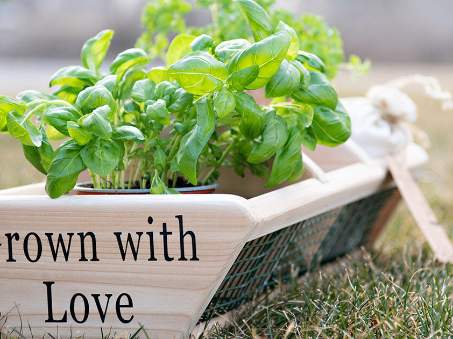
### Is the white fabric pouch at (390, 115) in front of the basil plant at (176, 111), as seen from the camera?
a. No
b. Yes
a

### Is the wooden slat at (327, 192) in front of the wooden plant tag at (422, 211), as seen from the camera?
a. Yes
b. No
a

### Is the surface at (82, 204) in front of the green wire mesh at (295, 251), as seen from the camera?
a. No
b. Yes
b

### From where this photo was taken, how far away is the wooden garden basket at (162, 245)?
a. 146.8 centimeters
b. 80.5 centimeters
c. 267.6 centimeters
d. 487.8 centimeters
b

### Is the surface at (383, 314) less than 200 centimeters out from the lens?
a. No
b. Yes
b

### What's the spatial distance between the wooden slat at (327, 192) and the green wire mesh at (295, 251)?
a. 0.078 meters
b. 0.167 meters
a

